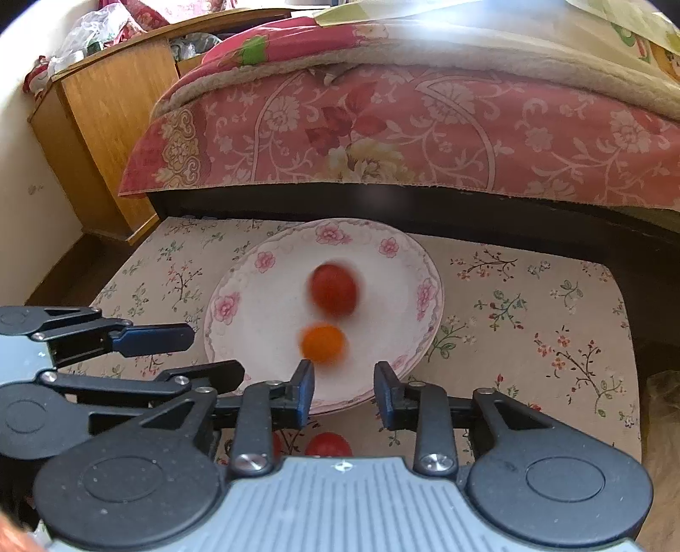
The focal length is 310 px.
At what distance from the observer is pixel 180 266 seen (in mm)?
341

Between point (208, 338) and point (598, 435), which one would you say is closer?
point (598, 435)

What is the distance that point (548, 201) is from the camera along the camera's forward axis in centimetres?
22.1

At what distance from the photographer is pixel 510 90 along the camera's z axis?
0.606ft

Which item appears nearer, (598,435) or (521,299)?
(598,435)

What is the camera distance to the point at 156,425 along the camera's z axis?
2.68 inches

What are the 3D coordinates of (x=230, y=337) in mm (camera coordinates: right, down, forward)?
(-87, 34, 236)

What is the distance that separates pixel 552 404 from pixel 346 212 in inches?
10.06

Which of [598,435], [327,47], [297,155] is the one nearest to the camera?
[598,435]

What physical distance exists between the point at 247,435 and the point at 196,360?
21.0 centimetres

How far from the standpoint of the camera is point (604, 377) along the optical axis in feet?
0.539

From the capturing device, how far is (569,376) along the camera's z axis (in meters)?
0.175

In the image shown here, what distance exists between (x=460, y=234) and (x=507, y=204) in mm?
57

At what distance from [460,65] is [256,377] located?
29.0 cm

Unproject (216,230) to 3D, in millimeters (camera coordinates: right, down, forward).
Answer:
(-159, -81, 374)

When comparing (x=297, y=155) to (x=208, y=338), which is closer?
(x=208, y=338)

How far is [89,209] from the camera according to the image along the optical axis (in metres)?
0.739

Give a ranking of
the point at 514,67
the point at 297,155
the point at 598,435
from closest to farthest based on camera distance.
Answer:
1. the point at 598,435
2. the point at 514,67
3. the point at 297,155

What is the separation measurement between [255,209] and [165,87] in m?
0.676

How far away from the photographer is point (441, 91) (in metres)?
0.211

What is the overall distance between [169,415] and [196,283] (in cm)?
26.9

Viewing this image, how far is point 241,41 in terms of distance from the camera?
0.878 feet

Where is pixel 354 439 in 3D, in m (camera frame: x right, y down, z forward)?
(0.008, 0.092, 0.187)
